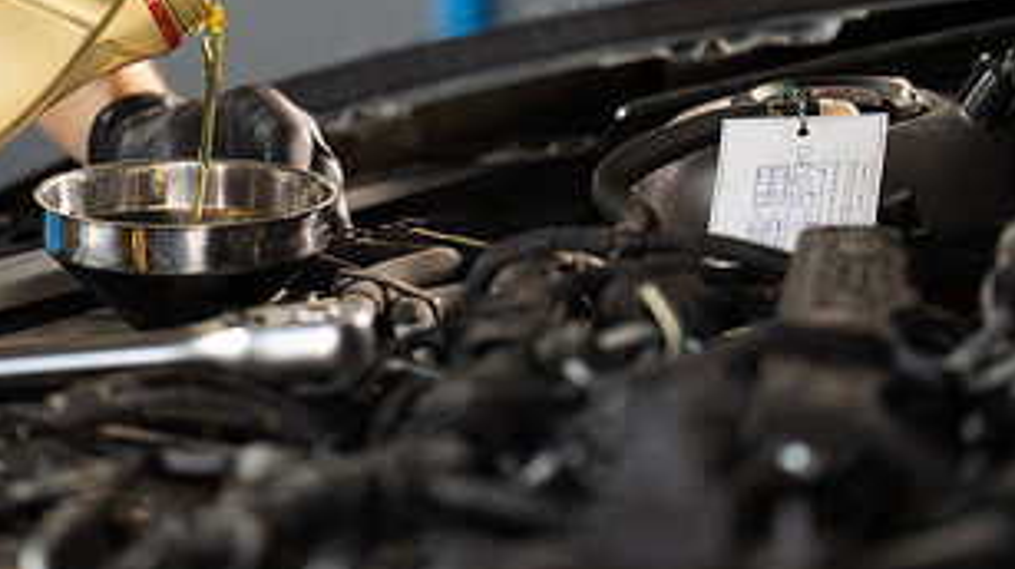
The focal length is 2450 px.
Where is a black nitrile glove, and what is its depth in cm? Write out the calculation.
Location: (233, 133)
Edge pixels: (97, 117), (338, 160)
Size in pixels = √((338 - 97)² + (160 - 117)²) = 245 px
Actual size ≈ 12.2 cm
Depth = focal length × actual size / size in pixels = 2450 × 12.2 / 245 = 122.0 cm
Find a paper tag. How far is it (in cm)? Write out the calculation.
Location: (798, 176)
Edge pixels: (712, 200), (884, 153)
Size in pixels = √((884 - 712)² + (200 - 153)²) = 178 px
Actual size ≈ 7.5 cm
Depth = focal length × actual size / size in pixels = 2450 × 7.5 / 178 = 103.2 cm
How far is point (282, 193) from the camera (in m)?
1.120
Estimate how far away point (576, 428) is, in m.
0.794
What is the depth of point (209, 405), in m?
0.884
